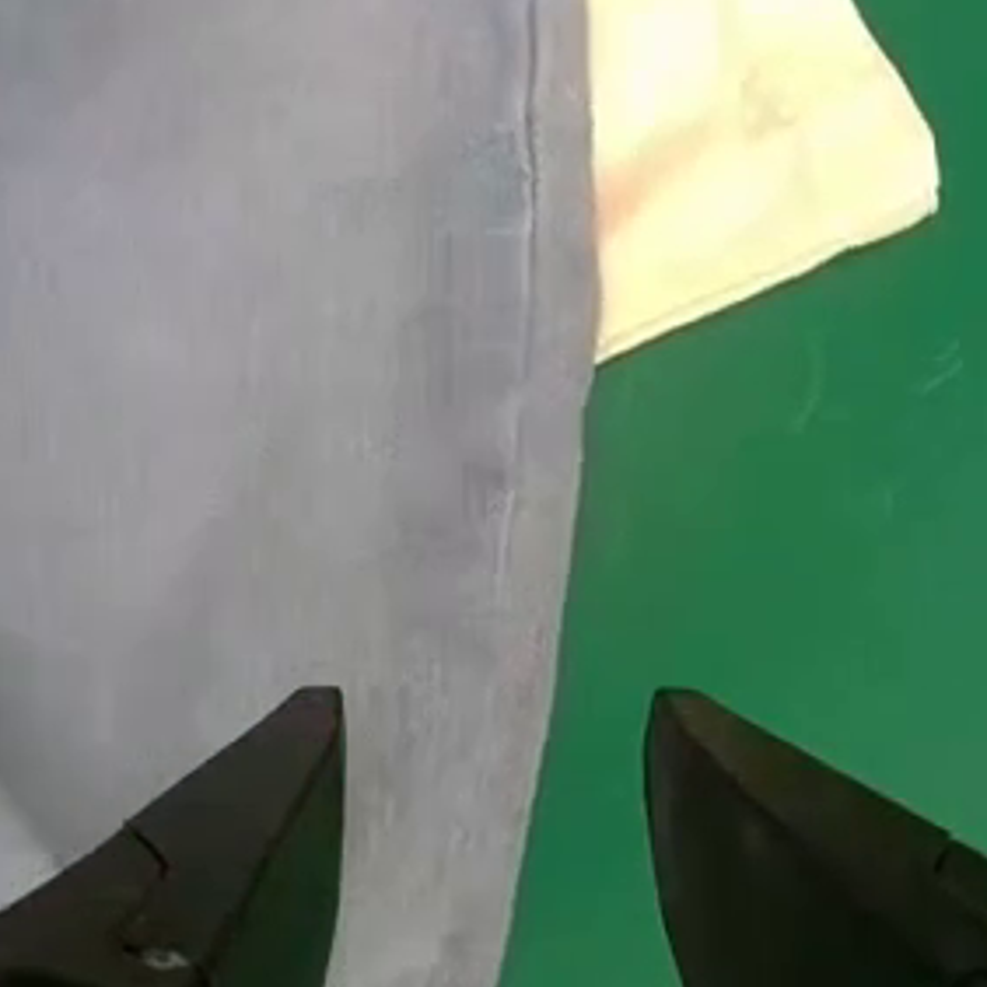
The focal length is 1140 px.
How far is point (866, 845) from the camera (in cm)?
7.2
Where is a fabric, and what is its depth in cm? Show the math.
Position in the image: (761, 134)
Endpoints: (596, 129), (917, 118)
Apparent size = √((917 − 596)² + (129 − 118)²) = 321 px
Actual size ≈ 7.0 cm
Distance = focal length × actual size ÷ apparent size = 1140 × 7.0 ÷ 321 = 24.9 cm
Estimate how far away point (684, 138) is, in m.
0.242
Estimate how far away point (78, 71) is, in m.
0.241
